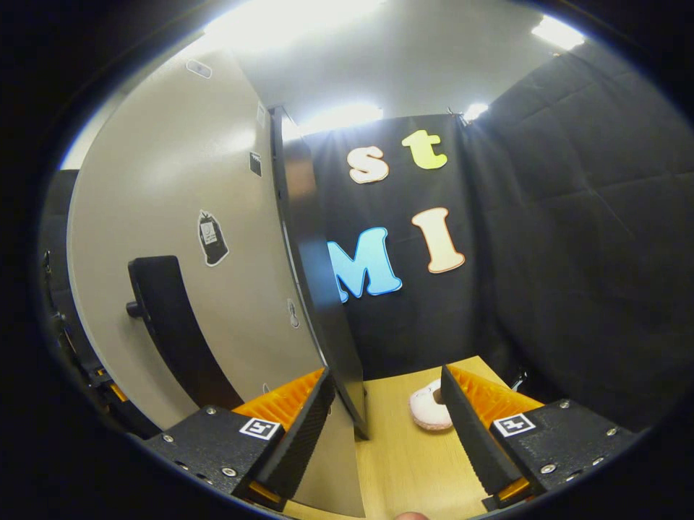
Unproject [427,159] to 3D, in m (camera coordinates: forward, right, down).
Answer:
(1.085, 0.409, -0.619)

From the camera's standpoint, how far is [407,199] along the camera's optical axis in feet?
3.360

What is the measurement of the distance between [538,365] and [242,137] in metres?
1.170

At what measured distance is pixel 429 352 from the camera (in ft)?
2.772

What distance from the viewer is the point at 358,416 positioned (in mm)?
396

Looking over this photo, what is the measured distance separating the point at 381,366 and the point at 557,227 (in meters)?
0.910

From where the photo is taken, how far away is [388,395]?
60.1cm

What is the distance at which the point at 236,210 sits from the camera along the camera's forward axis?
0.261 meters

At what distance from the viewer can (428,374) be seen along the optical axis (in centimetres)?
66.3

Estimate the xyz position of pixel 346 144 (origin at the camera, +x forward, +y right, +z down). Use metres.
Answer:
(1.163, -0.027, -0.737)

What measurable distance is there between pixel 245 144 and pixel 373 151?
101.1 cm

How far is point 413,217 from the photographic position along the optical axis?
99.2 centimetres

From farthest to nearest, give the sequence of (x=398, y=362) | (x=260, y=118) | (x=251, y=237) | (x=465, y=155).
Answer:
(x=465, y=155)
(x=398, y=362)
(x=260, y=118)
(x=251, y=237)

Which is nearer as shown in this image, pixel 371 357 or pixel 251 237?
pixel 251 237

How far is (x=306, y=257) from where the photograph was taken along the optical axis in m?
0.442

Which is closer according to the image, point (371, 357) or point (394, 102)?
point (371, 357)

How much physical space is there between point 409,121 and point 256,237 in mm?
1353

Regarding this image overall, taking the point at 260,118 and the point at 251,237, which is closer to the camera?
the point at 251,237

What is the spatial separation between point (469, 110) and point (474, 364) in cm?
179.2

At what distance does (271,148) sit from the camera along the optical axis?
15.76 inches

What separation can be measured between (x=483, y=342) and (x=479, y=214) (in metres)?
0.673

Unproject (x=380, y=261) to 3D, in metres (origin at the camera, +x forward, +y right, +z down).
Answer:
(0.949, 0.137, 0.008)

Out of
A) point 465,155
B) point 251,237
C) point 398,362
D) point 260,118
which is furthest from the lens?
point 465,155
